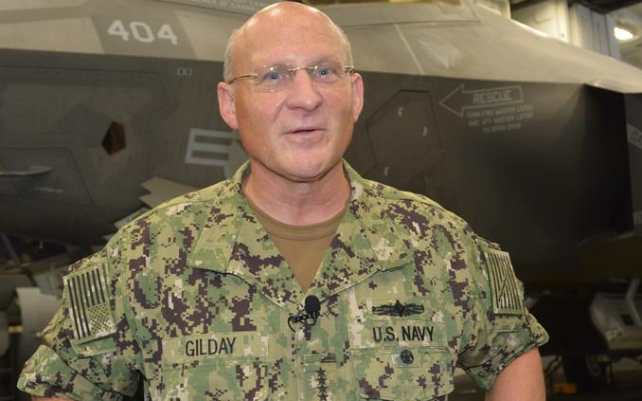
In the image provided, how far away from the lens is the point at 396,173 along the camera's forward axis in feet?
12.9

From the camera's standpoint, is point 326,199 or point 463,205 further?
point 463,205

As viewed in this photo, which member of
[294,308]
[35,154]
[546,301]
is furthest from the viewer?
[546,301]

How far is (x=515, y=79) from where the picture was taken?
14.9 ft

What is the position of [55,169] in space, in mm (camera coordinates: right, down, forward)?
(-1044, -123, 3155)

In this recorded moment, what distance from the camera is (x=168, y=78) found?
3.33 meters

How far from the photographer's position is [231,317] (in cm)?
168

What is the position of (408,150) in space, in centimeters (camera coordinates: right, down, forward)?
(44, -25, 399)

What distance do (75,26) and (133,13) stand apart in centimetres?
29

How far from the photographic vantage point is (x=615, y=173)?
4950 mm

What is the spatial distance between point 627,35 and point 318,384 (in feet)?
55.1

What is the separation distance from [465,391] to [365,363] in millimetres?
10124

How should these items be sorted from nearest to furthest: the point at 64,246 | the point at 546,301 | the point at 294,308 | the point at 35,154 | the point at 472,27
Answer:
the point at 294,308
the point at 35,154
the point at 64,246
the point at 472,27
the point at 546,301

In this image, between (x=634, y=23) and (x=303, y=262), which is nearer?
(x=303, y=262)

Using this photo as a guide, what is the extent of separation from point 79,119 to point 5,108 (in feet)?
0.90

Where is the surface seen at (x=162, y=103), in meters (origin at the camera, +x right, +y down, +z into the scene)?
(-0.66, -0.40, 3.32)

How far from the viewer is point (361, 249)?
5.80ft

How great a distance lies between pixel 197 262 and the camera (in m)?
1.70

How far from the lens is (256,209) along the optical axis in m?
1.84

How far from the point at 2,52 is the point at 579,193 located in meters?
3.38

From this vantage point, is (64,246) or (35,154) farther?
(64,246)

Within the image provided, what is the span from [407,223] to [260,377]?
515 millimetres

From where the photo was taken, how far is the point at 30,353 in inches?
381
